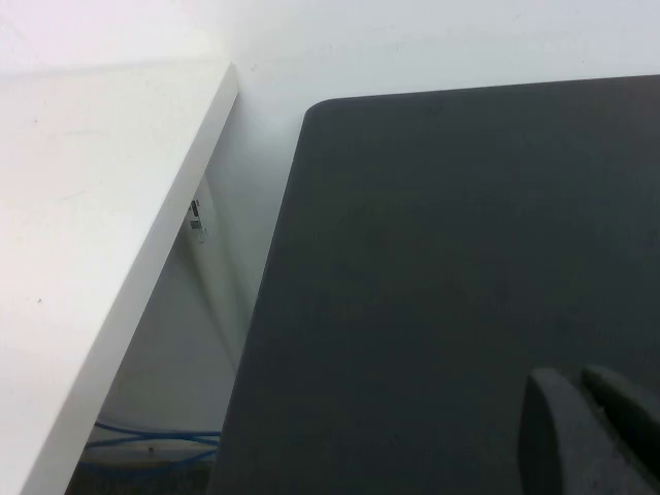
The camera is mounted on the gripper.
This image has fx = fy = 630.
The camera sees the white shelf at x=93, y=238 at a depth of 16.8 in.
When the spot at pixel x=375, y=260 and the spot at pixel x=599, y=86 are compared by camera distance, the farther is the spot at pixel x=599, y=86.
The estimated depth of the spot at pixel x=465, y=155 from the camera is 21.2 in.
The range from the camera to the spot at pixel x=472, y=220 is 18.6 in.
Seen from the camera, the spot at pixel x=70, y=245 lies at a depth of 16.6 in.
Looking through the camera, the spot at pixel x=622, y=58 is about 22.4 in away.
